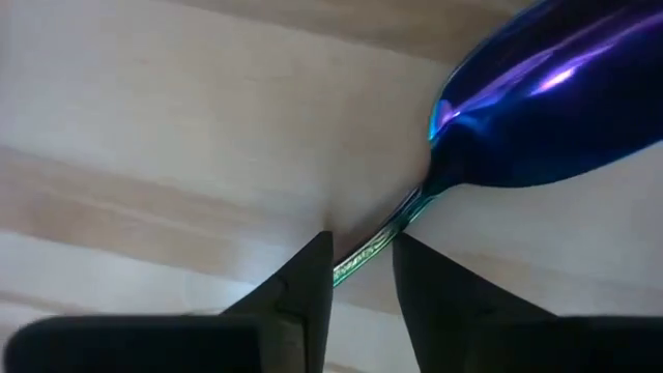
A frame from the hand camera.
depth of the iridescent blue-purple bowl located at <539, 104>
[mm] approx. 75 millimeters
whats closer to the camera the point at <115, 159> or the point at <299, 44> the point at <299, 44>
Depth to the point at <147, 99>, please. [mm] approx. 89 millimeters
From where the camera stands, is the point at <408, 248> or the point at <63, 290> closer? the point at <408, 248>
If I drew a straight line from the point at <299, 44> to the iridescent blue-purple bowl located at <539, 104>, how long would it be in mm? approx. 56 millimeters
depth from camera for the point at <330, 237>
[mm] approx. 98 millimeters
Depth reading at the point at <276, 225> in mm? approx. 104 millimeters
